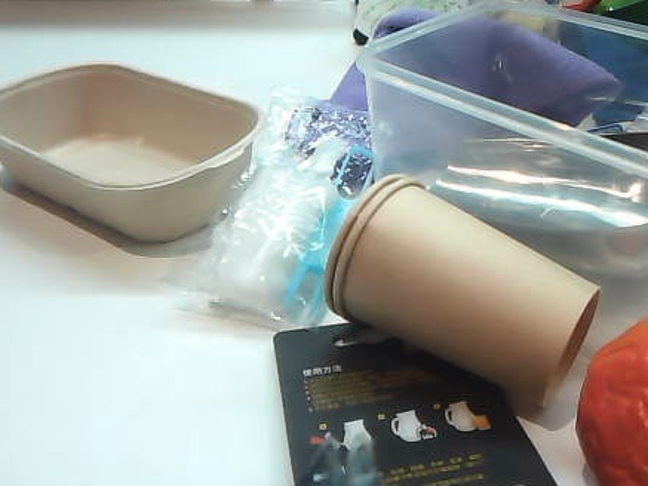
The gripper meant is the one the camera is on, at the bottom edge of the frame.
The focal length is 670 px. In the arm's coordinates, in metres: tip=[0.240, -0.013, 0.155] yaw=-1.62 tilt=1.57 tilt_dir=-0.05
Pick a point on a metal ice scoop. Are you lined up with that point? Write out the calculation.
Metal ice scoop: at (579, 205)
Going straight down, the gripper lands: below the image
Offset right in the image ≈ 0.077 m
Offset up in the image ≈ 0.181 m
Image right, in the arm's axes = (cos(yaw), sin(yaw)) = (cos(-1.62), sin(-1.62)) = (-0.049, -0.999)
Image up, in the arm's axes = (-sin(yaw), cos(yaw)) = (0.999, -0.049)
Move = offset right · image right + offset up · image up = 0.077 · (-0.049, -0.999) + 0.181 · (0.999, -0.049) = (0.177, -0.086) m
Goal = tip + move = (0.240, -0.013) + (0.177, -0.086) = (0.417, -0.099) m
Distance to move = √(0.177² + (-0.086)²) = 0.197 m
Lined up (within 0.02 m)? 0.197 ≥ 0.02, so no
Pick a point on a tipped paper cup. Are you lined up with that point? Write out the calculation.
Tipped paper cup: at (460, 283)
Going straight down, the gripper lands: below the image
Offset right in the image ≈ 0.028 m
Offset up in the image ≈ 0.152 m
Image right, in the arm's axes = (cos(yaw), sin(yaw)) = (cos(-1.62), sin(-1.62)) = (-0.049, -0.999)
Image up, in the arm's axes = (-sin(yaw), cos(yaw)) = (0.999, -0.049)
Move = offset right · image right + offset up · image up = 0.028 · (-0.049, -0.999) + 0.152 · (0.999, -0.049) = (0.150, -0.035) m
Goal = tip + move = (0.240, -0.013) + (0.150, -0.035) = (0.390, -0.048) m
Distance to move = √(0.150² + (-0.035)²) = 0.154 m
Lined up (within 0.02 m)? 0.154 ≥ 0.02, so no
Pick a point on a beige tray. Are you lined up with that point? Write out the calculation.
Beige tray: at (111, 144)
Going straight down, the gripper lands: below the image
Offset right in the image ≈ -0.201 m
Offset up in the image ≈ 0.361 m
Image right, in the arm's axes = (cos(yaw), sin(yaw)) = (cos(-1.62), sin(-1.62)) = (-0.049, -0.999)
Image up, in the arm's axes = (-sin(yaw), cos(yaw)) = (0.999, -0.049)
Move = offset right · image right + offset up · image up = -0.201 · (-0.049, -0.999) + 0.361 · (0.999, -0.049) = (0.370, 0.183) m
Goal = tip + move = (0.240, -0.013) + (0.370, 0.183) = (0.610, 0.170) m
Distance to move = √(0.370² + 0.183²) = 0.413 m
Lined up (within 0.02 m)? 0.413 ≥ 0.02, so no
